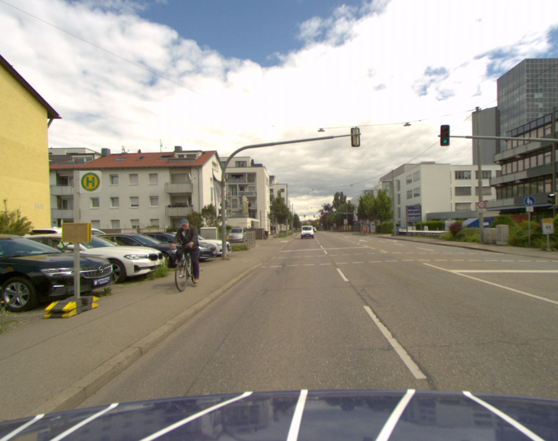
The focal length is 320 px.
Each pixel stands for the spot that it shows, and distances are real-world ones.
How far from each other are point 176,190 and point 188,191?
141cm

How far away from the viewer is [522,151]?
42128 mm

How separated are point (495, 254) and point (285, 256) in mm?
12373

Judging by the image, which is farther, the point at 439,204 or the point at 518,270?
the point at 439,204

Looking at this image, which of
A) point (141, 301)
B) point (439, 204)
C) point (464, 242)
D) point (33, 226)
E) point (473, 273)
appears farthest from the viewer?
point (439, 204)

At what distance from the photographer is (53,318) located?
17.8 feet

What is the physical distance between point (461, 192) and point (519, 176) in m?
34.2

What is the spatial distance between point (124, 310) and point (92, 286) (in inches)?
34.4

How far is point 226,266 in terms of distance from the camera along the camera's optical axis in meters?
14.0

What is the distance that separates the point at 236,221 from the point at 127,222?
18.9 m

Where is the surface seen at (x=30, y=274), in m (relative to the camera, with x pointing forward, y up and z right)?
(6.18, -1.00, -4.52)

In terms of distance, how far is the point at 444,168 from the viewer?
67798mm

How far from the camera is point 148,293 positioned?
26.3 ft

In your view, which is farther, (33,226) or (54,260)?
(33,226)

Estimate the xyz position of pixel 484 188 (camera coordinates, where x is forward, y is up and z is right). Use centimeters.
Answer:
(6910, 738, 4744)

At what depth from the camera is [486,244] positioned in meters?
21.9

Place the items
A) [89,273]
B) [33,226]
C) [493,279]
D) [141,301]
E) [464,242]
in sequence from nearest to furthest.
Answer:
[89,273]
[141,301]
[493,279]
[33,226]
[464,242]

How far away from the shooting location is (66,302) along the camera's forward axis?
6259 mm

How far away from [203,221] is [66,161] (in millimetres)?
23026

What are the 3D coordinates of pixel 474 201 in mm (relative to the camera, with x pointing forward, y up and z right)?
(68999, 4189, 45054)

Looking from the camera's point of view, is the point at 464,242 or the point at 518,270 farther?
the point at 464,242

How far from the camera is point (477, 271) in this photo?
10.7 metres

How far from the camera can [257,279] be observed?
11110mm
